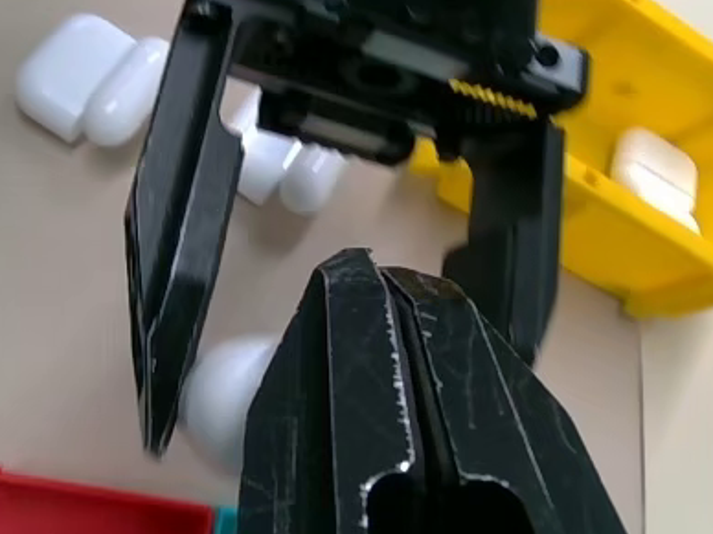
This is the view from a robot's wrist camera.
(1) Work out how far the white case at pixel [649, 167] is from the camera's viewpoint.
A: 4.7 inches B: 8.4 inches C: 15.2 inches
Solution: C
(2) Tell me: the spot at pixel [107, 507] or the spot at pixel [531, 378], which is nearer the camera?
A: the spot at pixel [107, 507] B: the spot at pixel [531, 378]
Solution: B
(3) Between the spot at pixel [348, 19] and the spot at pixel [390, 424], which is at greater depth?
A: the spot at pixel [348, 19] B: the spot at pixel [390, 424]
Solution: A
(4) Out of the spot at pixel [497, 173] and the spot at pixel [585, 189], which is closer in?
A: the spot at pixel [585, 189] B: the spot at pixel [497, 173]
Solution: B
(5) Give an estimate of the distance between the white case at pixel [649, 167] and the spot at pixel [585, 189].
A: 9.4 inches B: 4.8 inches
Solution: B
(6) how far the spot at pixel [531, 378] from the spot at pixel [390, 424]
A: 0.6 inches B: 1.1 inches C: 1.8 inches
Solution: A
(7) depth of the spot at pixel [539, 259]
A: 8.4 inches B: 5.7 inches C: 3.9 inches D: 2.6 inches
Solution: B
